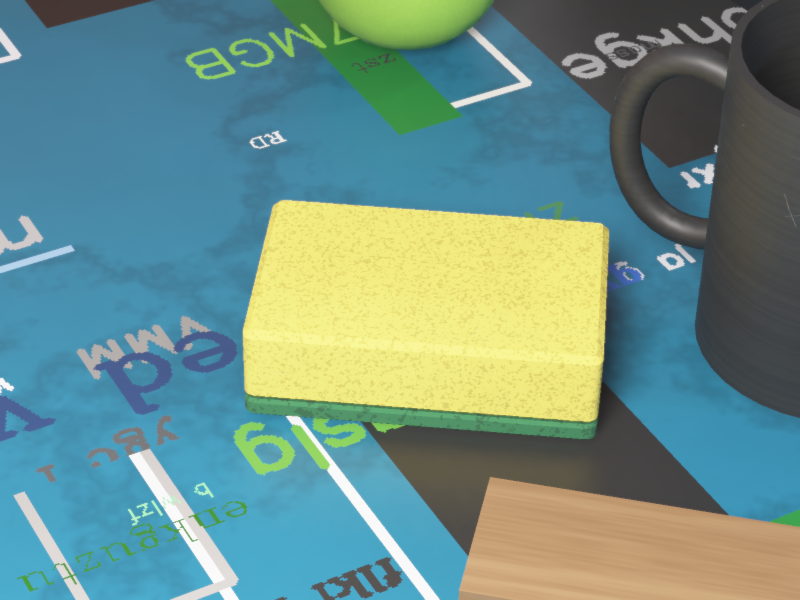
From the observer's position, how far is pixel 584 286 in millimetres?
675

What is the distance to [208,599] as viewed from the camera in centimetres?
61.5

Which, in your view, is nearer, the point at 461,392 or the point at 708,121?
the point at 461,392

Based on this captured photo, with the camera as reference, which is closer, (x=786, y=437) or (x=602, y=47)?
(x=786, y=437)

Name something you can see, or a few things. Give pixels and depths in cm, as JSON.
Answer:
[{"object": "mug", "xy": [743, 198], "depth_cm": 65.0}]

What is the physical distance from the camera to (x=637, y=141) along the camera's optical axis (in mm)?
698

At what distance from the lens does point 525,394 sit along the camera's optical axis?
0.659 m

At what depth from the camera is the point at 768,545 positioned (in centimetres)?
59.1

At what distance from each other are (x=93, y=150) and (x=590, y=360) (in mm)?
219

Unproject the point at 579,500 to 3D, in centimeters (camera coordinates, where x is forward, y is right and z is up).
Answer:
(60.3, 4.8, -5.4)

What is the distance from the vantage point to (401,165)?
777 millimetres

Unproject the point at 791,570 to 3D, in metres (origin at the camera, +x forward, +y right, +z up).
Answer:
(0.584, 0.101, -0.070)

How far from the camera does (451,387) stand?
0.660 meters

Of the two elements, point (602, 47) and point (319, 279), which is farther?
point (602, 47)

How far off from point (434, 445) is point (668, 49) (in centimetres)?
13.7

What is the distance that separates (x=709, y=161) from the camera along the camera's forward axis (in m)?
0.782

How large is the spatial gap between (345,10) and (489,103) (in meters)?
0.061

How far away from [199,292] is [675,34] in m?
0.231
